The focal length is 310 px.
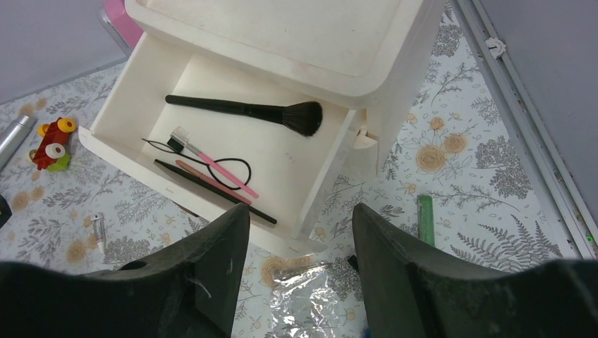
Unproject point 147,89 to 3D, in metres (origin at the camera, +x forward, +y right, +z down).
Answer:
(0.338, -0.173, -0.092)

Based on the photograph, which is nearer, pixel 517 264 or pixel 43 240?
pixel 517 264

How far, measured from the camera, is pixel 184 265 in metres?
0.074

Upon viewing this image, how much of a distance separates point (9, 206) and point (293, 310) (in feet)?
1.962

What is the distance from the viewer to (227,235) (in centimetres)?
10.7

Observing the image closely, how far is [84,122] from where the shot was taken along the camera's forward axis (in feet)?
1.988

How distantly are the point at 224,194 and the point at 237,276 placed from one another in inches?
8.05

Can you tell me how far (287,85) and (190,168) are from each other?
156mm

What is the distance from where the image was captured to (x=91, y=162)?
0.576m

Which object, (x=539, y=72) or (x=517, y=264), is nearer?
(x=517, y=264)

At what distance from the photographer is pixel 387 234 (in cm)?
9.9

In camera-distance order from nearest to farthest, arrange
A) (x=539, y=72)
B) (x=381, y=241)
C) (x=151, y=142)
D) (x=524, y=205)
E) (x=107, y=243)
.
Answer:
(x=381, y=241), (x=151, y=142), (x=524, y=205), (x=539, y=72), (x=107, y=243)

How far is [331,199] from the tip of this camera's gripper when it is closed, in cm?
31.2

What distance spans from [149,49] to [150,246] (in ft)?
1.062

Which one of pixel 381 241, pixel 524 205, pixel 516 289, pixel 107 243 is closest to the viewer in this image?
pixel 516 289

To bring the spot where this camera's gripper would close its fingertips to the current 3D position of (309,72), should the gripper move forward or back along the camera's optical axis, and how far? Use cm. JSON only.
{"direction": "forward", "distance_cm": 8.0}

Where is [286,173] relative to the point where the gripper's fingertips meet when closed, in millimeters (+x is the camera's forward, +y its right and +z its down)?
(161, -15, -17)

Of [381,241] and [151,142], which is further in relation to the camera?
[151,142]

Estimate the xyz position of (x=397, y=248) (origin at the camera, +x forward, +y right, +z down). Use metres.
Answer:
(0.088, 0.028, 0.022)

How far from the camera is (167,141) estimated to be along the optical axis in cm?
35.6

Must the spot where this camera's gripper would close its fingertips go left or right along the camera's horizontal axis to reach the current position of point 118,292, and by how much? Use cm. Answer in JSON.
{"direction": "left", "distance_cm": 2.7}

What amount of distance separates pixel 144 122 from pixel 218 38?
0.508 ft

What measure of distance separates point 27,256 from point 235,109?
531 millimetres

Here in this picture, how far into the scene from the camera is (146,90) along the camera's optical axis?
33.8 cm

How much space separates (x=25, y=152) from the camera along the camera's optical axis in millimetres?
620

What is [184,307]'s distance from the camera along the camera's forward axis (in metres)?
0.070

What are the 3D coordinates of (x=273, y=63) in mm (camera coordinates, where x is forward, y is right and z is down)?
(240, -22, -86)
